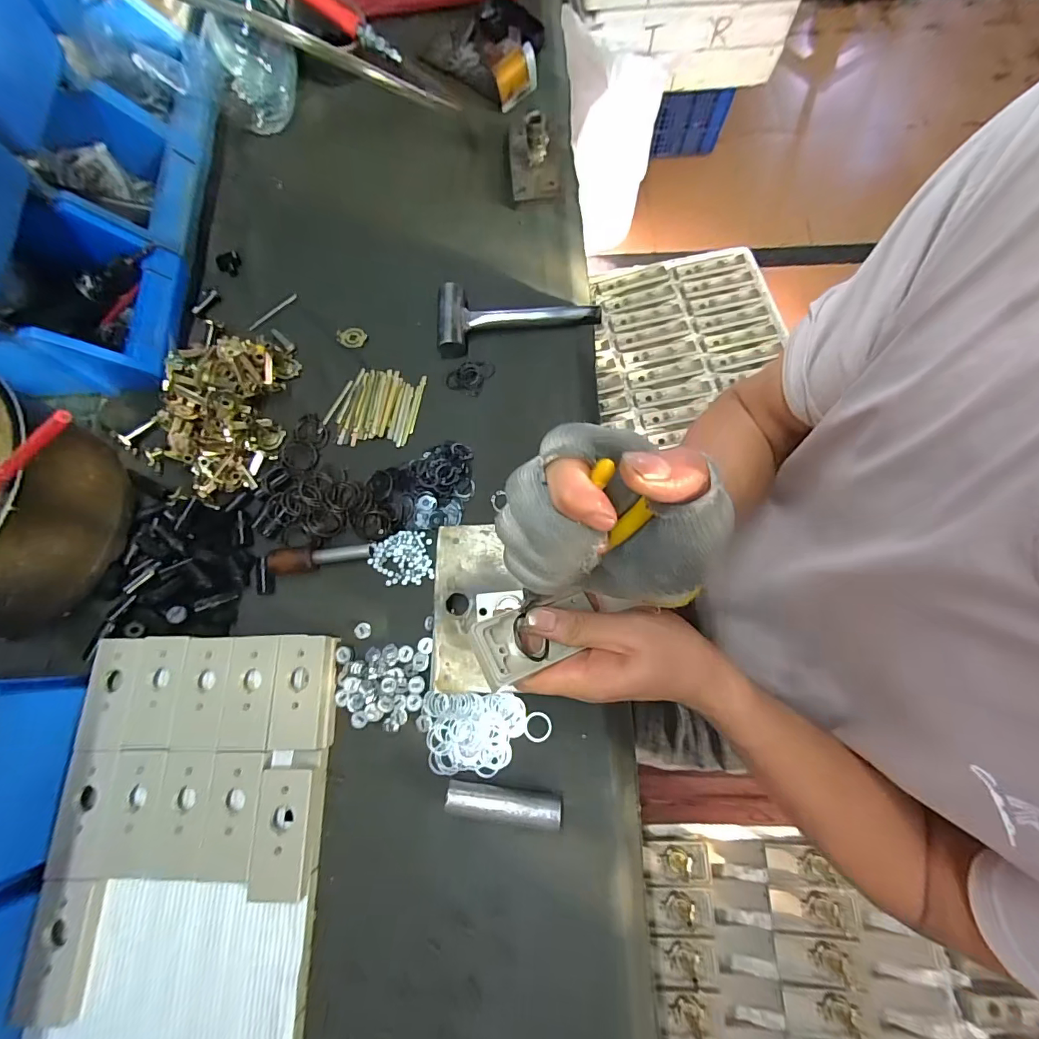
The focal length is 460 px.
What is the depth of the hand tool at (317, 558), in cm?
44.2
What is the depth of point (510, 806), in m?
0.365
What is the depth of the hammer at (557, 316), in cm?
50.5
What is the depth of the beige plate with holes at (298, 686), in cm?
40.7
